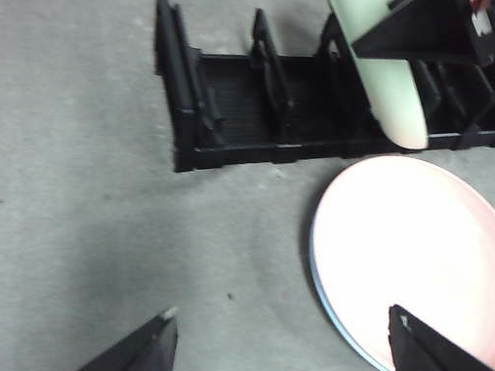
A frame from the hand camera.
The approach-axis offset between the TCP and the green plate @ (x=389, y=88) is 22.2 centimetres.
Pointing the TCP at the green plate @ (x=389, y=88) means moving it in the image up.
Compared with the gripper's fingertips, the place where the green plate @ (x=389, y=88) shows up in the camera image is higher.
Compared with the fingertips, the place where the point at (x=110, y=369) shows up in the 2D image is lower.
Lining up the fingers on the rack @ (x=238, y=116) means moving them 4.3 centimetres left and 1.2 centimetres up.
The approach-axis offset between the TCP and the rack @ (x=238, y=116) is 31.4 centimetres.
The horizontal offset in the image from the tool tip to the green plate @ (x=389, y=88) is 7.4 centimetres right.
